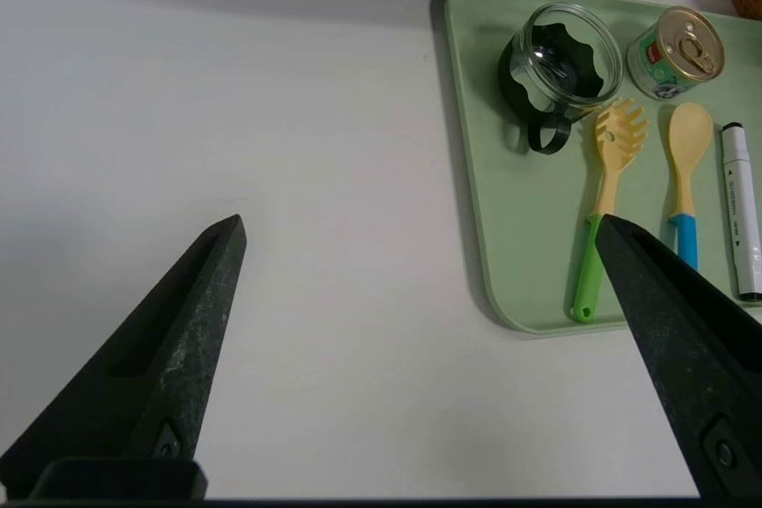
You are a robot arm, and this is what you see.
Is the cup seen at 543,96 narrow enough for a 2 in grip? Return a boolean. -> false
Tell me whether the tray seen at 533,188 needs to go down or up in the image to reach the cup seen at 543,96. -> up
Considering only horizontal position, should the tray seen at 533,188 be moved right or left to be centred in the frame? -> left
